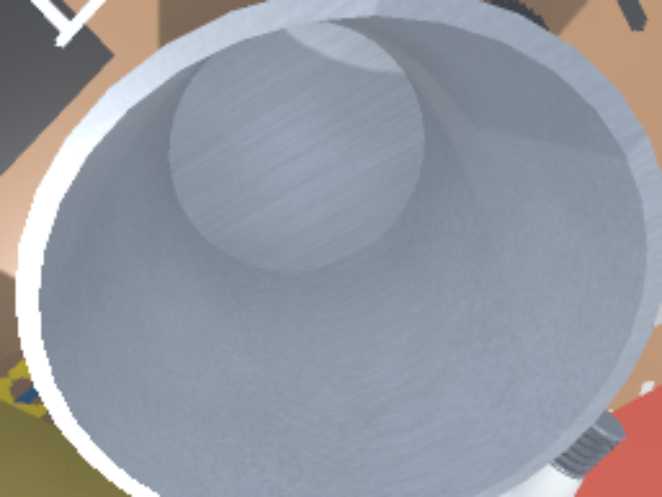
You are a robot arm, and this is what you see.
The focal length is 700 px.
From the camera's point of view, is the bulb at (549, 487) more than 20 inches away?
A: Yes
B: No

B

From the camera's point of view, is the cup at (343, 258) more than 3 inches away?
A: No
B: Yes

B

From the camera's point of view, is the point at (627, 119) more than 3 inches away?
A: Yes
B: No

A

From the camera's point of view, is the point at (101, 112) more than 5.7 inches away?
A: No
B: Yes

A

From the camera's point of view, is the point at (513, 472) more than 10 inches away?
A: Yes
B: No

B

